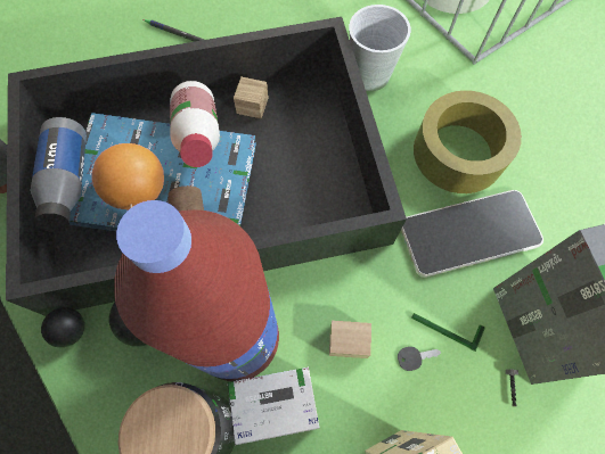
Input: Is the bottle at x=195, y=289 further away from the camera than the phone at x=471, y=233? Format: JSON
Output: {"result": false}
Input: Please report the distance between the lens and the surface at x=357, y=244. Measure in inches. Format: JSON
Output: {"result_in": 20.3}
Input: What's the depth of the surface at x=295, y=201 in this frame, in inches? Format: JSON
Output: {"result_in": 22.1}
